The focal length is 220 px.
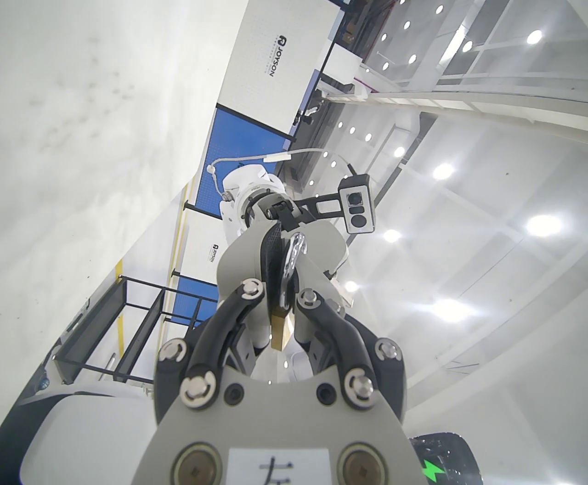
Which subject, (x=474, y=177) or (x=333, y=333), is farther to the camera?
(x=474, y=177)

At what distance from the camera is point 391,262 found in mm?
4802

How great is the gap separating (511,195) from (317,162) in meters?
4.60

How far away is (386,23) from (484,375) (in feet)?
24.99

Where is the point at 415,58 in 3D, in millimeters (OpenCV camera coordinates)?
(2770, -3959, 4406)

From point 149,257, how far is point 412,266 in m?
4.61

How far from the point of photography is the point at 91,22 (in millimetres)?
121

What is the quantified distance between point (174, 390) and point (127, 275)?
8.705ft

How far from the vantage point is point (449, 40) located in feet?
12.04

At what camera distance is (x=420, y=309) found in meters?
4.23

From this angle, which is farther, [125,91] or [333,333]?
[125,91]

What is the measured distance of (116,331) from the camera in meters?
2.35

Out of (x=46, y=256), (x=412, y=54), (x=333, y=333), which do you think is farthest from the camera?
(x=412, y=54)

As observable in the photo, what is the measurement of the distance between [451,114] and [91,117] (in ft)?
18.46

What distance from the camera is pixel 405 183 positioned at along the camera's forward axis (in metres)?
4.69

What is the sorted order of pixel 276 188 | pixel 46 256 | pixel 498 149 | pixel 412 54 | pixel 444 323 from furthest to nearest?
1. pixel 412 54
2. pixel 444 323
3. pixel 498 149
4. pixel 276 188
5. pixel 46 256

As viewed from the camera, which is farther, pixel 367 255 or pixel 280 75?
pixel 367 255

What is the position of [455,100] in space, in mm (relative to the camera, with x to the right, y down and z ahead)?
(2945, -2464, 3580)

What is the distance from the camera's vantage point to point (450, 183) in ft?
13.02

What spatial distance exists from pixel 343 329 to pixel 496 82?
5.26m

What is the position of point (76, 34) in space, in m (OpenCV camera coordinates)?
(-0.128, -0.127, 0.115)

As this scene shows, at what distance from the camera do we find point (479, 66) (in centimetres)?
338.1

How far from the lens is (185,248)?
153.18 inches
